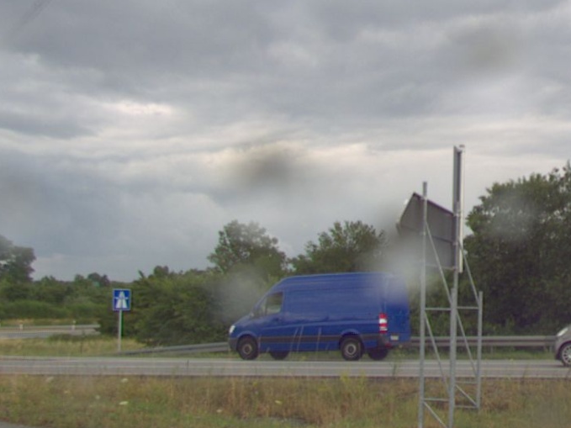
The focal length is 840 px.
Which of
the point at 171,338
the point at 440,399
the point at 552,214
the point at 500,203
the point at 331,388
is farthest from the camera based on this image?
the point at 171,338

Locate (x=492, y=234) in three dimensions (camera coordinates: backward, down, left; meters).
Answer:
(-37.50, 0.83, -9.42)

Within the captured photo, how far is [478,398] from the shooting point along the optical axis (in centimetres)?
1132

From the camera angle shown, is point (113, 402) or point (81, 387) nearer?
point (113, 402)

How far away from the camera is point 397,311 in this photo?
959 inches

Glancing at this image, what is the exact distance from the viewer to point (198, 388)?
523 inches

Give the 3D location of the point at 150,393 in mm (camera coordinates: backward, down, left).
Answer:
(-12335, 2471, 1823)

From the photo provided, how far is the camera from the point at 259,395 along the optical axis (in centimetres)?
1222

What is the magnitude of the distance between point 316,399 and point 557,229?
2613 centimetres

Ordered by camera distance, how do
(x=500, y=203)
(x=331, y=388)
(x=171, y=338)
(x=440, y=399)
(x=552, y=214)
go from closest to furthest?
(x=440, y=399) < (x=331, y=388) < (x=552, y=214) < (x=500, y=203) < (x=171, y=338)

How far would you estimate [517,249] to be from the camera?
36.5 metres

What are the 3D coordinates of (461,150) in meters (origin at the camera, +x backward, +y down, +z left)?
(-11.48, -0.87, -2.43)

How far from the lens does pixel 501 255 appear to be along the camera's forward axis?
42.4 metres

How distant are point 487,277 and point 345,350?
563 inches

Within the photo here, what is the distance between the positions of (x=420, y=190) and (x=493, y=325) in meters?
30.3

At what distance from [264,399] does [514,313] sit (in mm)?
27907

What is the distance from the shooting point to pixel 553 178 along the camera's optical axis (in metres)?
36.9

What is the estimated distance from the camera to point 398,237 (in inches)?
337

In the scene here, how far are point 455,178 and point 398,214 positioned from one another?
3124 millimetres

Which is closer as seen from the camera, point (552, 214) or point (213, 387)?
point (213, 387)

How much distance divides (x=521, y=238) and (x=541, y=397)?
25785 millimetres

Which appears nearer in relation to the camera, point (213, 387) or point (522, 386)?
point (522, 386)

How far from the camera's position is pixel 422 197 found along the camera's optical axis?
9359 millimetres
